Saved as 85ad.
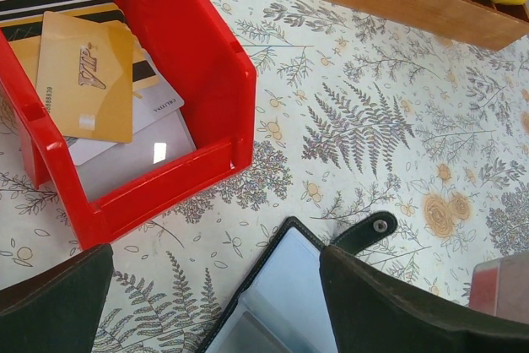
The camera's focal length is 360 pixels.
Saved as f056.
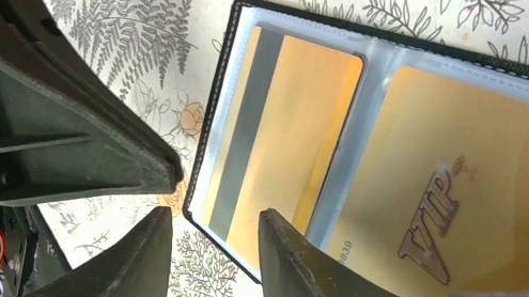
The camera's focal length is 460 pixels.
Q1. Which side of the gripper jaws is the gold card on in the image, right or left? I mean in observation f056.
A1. right

